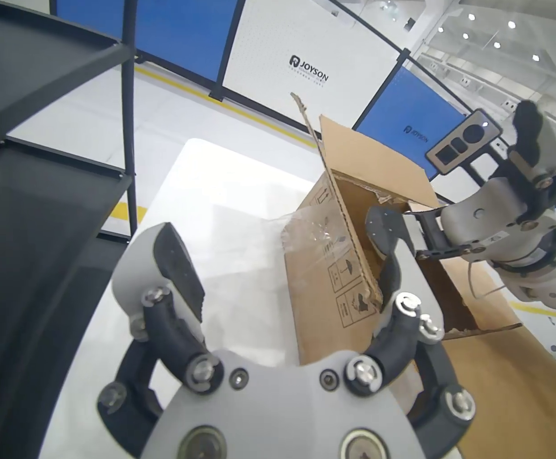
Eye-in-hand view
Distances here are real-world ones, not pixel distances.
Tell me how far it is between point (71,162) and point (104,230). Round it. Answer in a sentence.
The vector from point (71,162) to point (104,230) has a length of 32 cm.
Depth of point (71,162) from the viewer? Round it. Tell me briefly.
The picture puts point (71,162) at a depth of 58 cm.
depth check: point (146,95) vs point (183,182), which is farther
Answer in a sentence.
Seen from the camera, of point (146,95) and point (183,182) the further one is point (146,95).
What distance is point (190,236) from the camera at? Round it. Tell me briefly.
Point (190,236) has a depth from the camera of 34 cm.
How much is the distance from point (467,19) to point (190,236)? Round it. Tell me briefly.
Between point (467,19) and point (190,236), the distance is 518 cm.
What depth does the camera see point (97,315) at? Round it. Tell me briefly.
The z-distance from the camera to point (97,315) is 22 cm.
